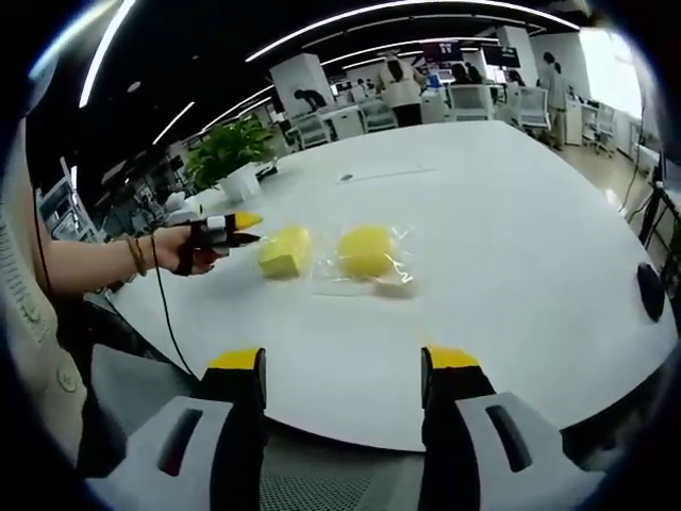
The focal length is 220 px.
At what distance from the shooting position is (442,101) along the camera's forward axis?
91.44 inches

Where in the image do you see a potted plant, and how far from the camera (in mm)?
[232, 154], 683 mm

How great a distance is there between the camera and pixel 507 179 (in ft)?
1.266

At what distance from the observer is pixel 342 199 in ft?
1.745

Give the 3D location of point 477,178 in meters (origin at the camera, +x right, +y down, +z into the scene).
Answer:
(0.305, -0.166, 0.423)

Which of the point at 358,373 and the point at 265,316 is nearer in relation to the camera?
the point at 358,373

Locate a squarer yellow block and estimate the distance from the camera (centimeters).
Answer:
(284, 251), 36.4 centimeters

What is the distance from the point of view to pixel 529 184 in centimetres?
34.5

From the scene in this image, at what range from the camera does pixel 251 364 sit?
83 mm

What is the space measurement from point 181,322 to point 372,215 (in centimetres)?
46.5

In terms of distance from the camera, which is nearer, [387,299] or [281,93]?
[387,299]

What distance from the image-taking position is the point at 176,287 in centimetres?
49.5

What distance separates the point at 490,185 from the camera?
1.273 ft

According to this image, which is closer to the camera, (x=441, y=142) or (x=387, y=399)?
(x=387, y=399)

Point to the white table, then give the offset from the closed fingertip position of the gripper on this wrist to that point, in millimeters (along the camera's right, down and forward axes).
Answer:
(511, 245), offset (237, -65, 134)

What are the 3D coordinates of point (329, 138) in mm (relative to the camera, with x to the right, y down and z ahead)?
(-193, -1681, 3044)

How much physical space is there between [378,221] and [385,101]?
2.700 m

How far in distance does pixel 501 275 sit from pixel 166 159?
671.2 cm

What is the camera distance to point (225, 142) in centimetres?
65.6

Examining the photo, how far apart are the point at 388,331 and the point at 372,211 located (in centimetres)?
26.9
